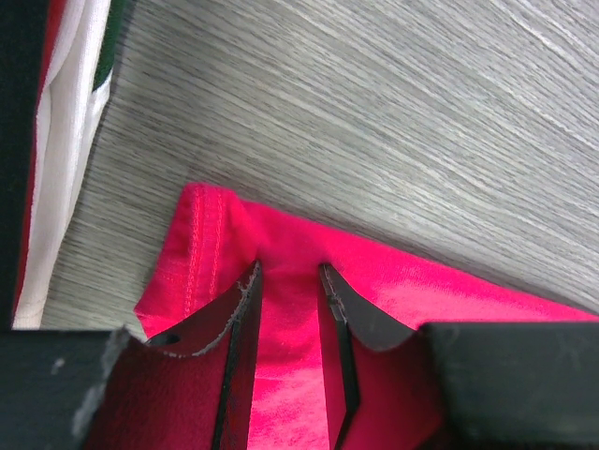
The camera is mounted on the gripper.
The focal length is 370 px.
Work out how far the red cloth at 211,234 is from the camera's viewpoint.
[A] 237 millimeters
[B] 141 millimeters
[B] 141 millimeters
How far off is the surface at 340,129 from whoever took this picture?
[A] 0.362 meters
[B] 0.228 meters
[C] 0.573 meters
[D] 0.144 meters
[D] 0.144 meters
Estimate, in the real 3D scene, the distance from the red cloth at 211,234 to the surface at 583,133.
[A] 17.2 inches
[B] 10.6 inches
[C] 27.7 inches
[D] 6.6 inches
[D] 6.6 inches
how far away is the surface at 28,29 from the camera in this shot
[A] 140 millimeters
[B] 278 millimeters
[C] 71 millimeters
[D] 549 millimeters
[C] 71 millimeters
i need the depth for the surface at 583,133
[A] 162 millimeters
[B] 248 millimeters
[A] 162 millimeters
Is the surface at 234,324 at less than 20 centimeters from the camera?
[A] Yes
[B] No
[A] Yes
